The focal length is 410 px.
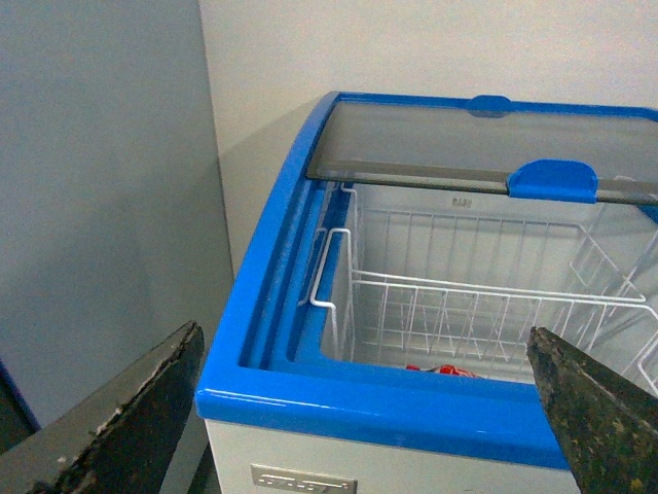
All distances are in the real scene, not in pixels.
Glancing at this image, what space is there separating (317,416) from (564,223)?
642 mm

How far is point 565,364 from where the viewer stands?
85mm

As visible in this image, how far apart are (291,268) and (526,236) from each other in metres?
0.54

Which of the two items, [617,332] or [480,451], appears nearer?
[480,451]

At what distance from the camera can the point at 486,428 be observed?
217 mm

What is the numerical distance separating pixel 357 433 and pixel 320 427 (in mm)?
21

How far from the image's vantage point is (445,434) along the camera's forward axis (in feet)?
0.71

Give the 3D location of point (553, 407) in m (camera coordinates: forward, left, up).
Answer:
(0.089, -0.050, -0.034)

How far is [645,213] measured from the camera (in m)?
0.56

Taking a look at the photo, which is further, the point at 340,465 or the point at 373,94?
the point at 373,94

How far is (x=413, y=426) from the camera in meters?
0.22

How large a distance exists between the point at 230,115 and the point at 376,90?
273 mm

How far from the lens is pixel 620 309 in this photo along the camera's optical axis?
0.56 metres

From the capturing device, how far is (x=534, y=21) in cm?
62.3

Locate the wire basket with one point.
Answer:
(482, 309)

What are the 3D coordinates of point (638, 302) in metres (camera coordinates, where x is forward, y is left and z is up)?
(0.517, -0.395, -0.062)

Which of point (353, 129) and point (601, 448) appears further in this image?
point (353, 129)

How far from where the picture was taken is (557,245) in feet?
2.35
